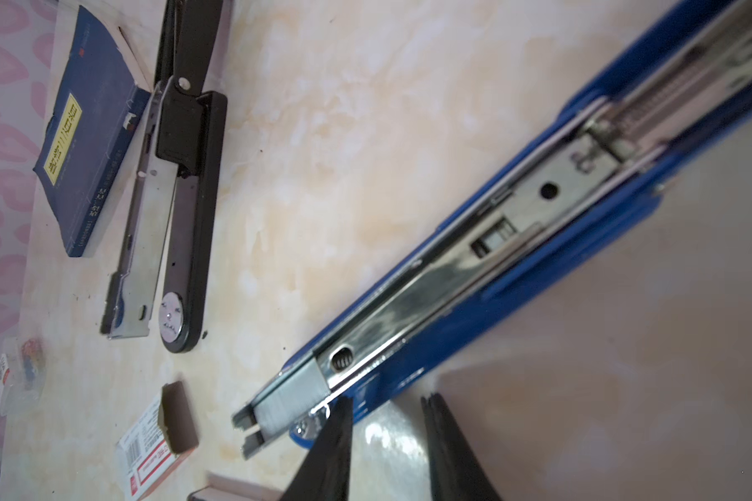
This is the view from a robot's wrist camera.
1. Which image direction, right or left, takes a centred tool toward the dark blue booklet?
left
2. Would the small white red-labelled box near <161, 441> mostly fit inside a crop of the image's left half?
yes
